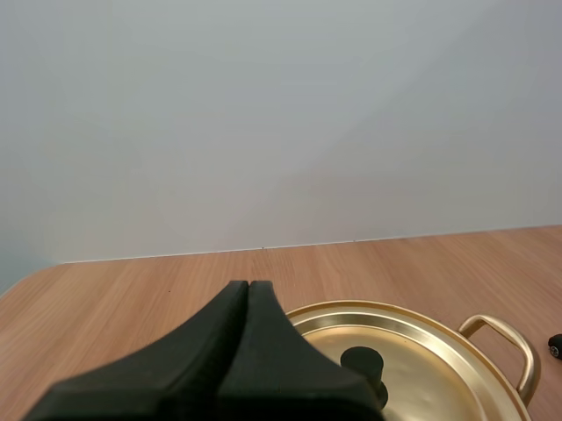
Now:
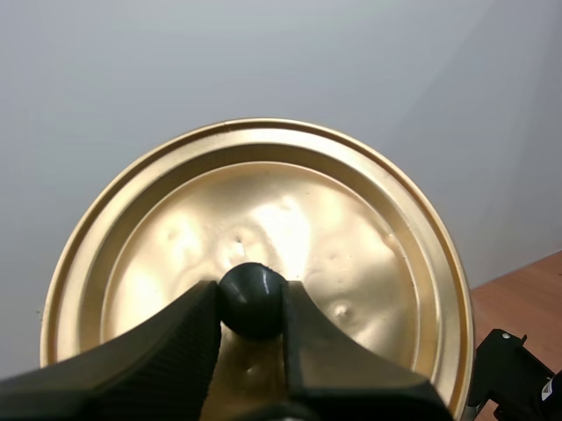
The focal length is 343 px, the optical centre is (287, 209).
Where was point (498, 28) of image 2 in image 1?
out of view
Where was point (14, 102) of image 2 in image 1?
out of view
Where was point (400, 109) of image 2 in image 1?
out of view
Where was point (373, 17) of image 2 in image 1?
out of view
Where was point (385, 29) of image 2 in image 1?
out of view
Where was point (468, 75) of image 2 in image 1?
out of view
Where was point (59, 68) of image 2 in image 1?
out of view
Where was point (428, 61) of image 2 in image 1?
out of view
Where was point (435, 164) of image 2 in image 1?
out of view
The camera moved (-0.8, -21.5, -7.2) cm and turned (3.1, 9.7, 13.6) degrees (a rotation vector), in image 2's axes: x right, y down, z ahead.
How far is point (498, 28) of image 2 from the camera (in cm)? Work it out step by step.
Match in image 1: out of view, so can't triangulate
Depth by eye ≈ 49.1 cm
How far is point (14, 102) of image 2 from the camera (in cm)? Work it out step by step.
Match in image 1: out of view, so can't triangulate
Depth by eye ≈ 33.2 cm
